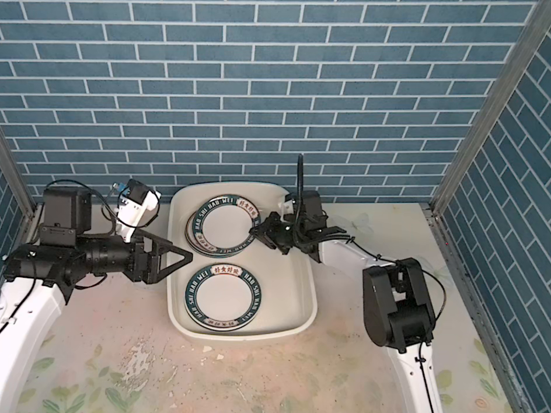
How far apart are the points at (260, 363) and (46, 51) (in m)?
0.817
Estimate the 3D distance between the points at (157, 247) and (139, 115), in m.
0.536
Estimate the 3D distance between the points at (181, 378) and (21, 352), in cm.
49.8
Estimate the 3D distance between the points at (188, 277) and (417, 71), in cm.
70.8
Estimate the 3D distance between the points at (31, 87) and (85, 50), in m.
0.170
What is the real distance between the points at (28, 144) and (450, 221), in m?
1.177
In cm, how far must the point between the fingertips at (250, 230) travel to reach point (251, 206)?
6.9
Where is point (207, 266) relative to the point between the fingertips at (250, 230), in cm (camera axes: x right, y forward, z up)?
-11.0, -4.3, -9.1
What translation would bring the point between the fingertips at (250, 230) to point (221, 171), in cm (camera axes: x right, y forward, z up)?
-7.5, 6.8, 16.5
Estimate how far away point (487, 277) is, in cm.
105.8
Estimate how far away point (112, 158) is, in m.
1.147
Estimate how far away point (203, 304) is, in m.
1.003
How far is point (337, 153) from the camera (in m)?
1.137
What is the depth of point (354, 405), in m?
0.881
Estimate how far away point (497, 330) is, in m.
1.034
